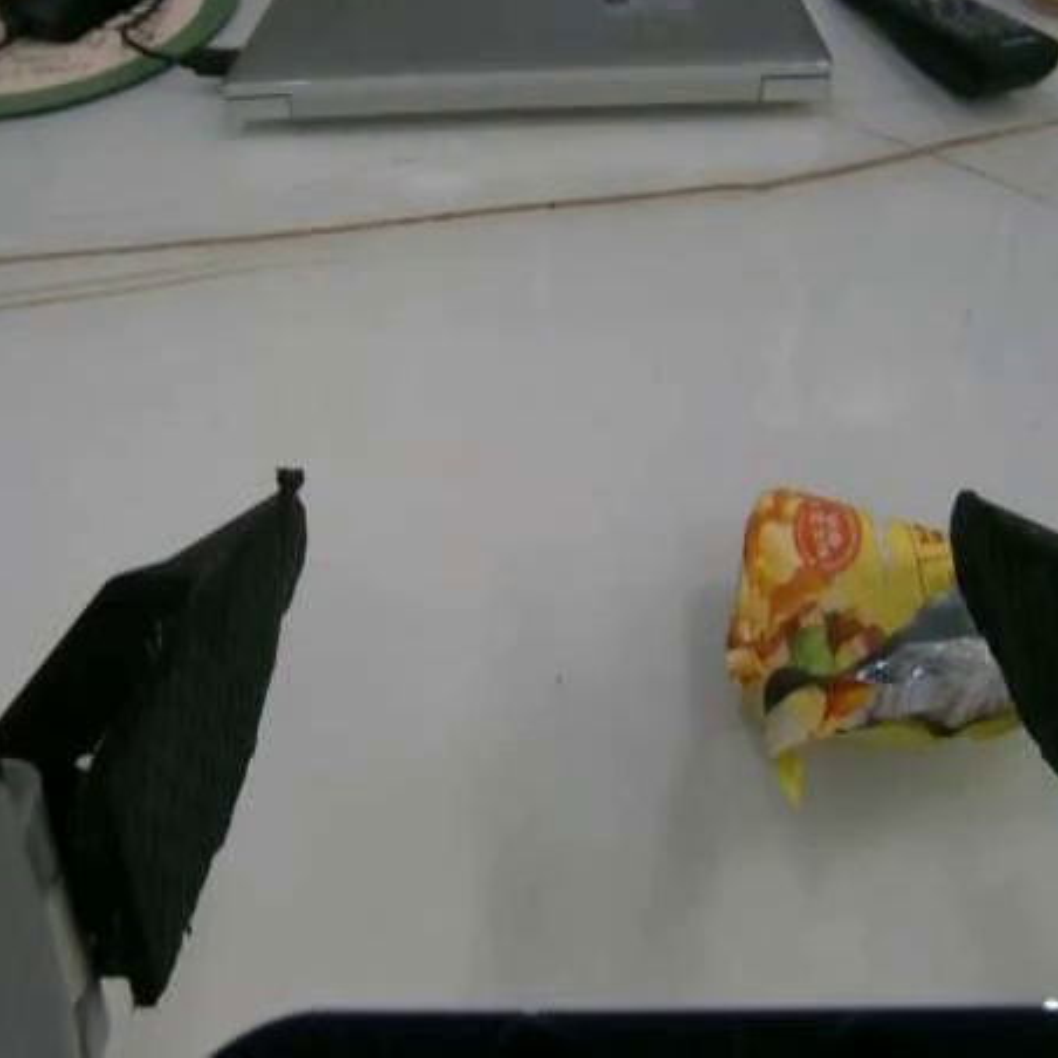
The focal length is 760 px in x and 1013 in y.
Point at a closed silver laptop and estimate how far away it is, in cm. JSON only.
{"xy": [534, 19], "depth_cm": 42.0}
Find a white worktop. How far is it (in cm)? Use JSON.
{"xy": [511, 356], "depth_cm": 29.3}
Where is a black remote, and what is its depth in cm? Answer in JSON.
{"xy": [953, 24], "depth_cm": 39.4}
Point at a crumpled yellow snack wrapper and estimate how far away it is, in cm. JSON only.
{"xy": [848, 623], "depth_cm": 18.3}
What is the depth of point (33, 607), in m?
0.235
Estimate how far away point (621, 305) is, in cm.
30.9
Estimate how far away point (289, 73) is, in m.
0.390
